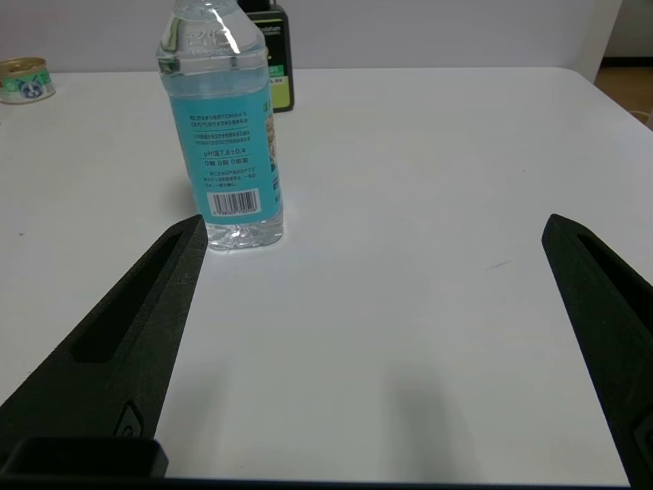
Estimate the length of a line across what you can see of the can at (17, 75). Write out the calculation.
Physical size ≈ 5.5 cm
Endpoints: (13, 58), (25, 103)
Apparent size = √((25 − 13)² + (103 − 58)²) = 47 px
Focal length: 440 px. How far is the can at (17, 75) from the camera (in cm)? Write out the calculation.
Depth = focal length × physical size / apparent size = 440 × 5.5 / 47 = 51.5 cm
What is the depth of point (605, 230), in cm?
33.7
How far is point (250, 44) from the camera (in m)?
0.244
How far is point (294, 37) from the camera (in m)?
0.590
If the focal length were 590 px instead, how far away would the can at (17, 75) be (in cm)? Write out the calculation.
Depth = focal length × physical size / apparent size = 590 × 5.5 / 47 = 69.0 cm
